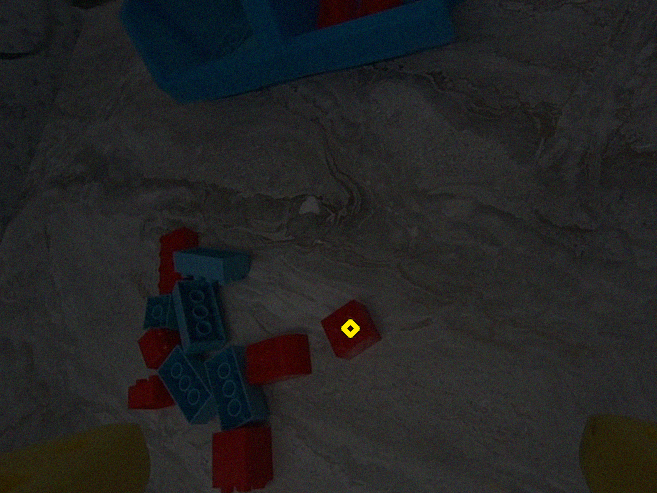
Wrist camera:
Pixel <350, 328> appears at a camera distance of 32 cm.
